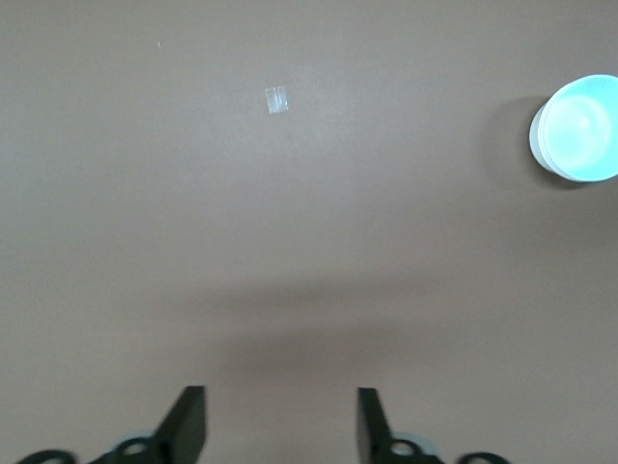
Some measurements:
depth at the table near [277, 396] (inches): 23.3
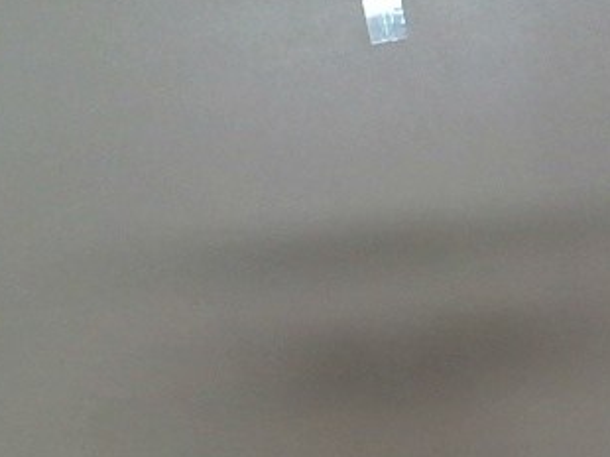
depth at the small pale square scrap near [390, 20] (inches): 18.9
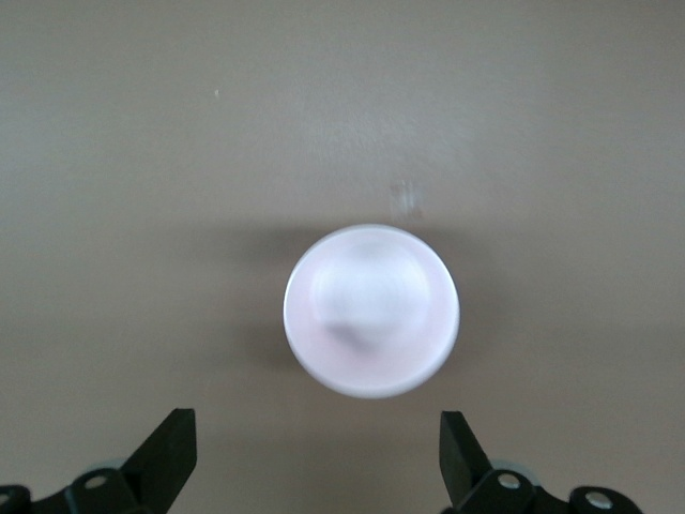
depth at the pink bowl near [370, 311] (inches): 12.9
